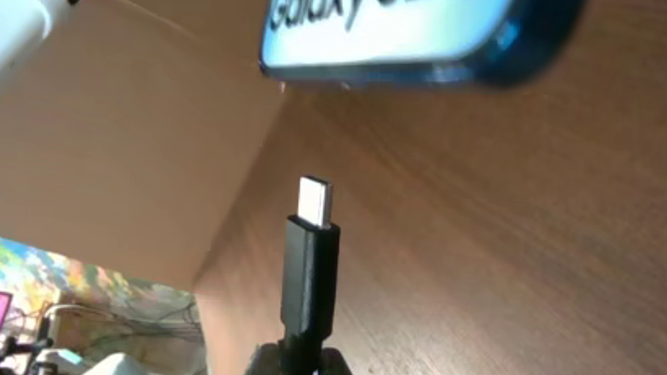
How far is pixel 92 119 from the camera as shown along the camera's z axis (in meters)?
0.749

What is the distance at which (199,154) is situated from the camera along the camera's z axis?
0.825 m

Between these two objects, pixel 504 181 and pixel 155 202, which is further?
pixel 155 202

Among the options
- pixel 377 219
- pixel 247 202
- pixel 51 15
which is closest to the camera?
pixel 51 15

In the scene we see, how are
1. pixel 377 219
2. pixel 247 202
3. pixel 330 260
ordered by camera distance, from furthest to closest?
pixel 247 202
pixel 377 219
pixel 330 260

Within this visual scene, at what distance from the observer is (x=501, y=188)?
406 millimetres

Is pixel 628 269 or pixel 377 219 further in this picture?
pixel 377 219

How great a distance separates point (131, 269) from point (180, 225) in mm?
112

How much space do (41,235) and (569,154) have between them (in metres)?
0.753

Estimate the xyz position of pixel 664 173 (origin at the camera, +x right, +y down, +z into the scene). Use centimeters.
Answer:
(18.9, -0.8, 31.0)

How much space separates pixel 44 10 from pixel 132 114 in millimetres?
598

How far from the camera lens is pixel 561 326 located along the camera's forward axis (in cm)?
32.8

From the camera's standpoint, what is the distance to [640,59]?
0.348 metres

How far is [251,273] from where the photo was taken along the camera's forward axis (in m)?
0.720

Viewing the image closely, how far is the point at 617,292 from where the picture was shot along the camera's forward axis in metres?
0.308

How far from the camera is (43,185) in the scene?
765mm

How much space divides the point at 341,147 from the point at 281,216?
138 millimetres

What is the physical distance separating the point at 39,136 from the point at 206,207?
0.270 meters

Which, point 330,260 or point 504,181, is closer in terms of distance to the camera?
point 330,260

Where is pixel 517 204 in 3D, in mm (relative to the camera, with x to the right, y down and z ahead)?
(133, 12, 389)

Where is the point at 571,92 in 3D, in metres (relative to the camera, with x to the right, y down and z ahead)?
(0.170, -0.068, 0.384)

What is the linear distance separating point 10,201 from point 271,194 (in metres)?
0.388

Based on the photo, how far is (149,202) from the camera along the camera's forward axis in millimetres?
832
